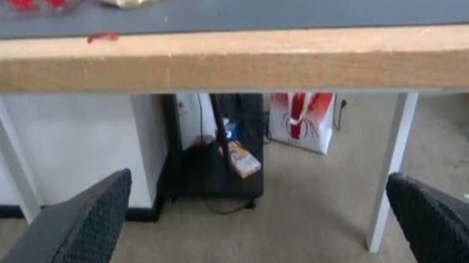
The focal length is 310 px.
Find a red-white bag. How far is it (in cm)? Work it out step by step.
Location: (301, 115)
Opposite edges: (269, 120), (332, 124)
Apparent span = √((332 - 269)² + (124 - 120)²) = 63 px
Physical span ≈ 28.5 cm
Distance from the camera = focal length · physical span / apparent span = 310 · 28.5 / 63 = 140.2 cm
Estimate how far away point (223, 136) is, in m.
1.138
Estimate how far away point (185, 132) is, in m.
1.219
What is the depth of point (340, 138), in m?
1.503
